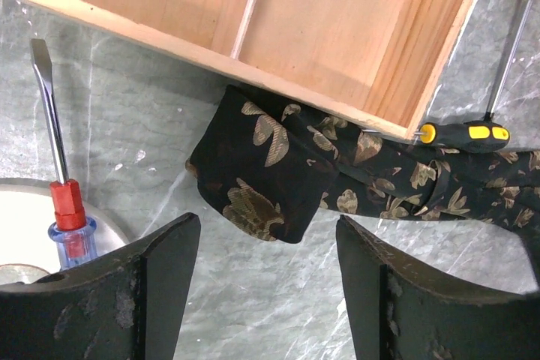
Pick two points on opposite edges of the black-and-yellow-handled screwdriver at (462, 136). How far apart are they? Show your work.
Physical span ~ 2.0 cm
Edge pixels: (462, 123), (462, 149)
Span in the image = 149 - 123 = 26 px
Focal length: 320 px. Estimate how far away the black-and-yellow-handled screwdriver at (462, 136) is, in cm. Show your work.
Distance = focal length * physical span / span in the image = 320 * 2.0 / 26 = 24.6 cm
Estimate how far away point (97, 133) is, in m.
0.167
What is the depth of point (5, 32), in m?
0.139
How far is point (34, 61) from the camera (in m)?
0.132
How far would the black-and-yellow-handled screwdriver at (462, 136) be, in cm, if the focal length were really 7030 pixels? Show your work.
Distance = focal length * physical span / span in the image = 7030 * 2.0 / 26 = 540.8 cm
